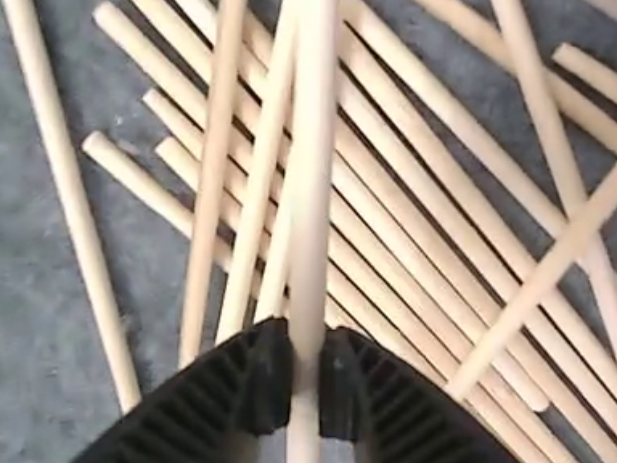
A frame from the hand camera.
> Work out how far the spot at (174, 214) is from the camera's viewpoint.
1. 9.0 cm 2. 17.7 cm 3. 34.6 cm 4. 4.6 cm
2
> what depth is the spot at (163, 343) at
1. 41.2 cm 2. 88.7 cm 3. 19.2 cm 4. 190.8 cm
3
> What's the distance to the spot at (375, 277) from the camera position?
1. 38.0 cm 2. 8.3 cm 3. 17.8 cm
3
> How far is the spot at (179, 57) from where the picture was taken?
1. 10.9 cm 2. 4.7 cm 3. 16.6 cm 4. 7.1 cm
3
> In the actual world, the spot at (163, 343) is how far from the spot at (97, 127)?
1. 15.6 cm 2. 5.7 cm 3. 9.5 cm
2
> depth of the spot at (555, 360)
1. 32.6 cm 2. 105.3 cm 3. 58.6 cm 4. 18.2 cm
4
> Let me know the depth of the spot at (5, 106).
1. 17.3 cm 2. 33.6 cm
1
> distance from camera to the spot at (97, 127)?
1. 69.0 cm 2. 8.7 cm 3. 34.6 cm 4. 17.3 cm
4
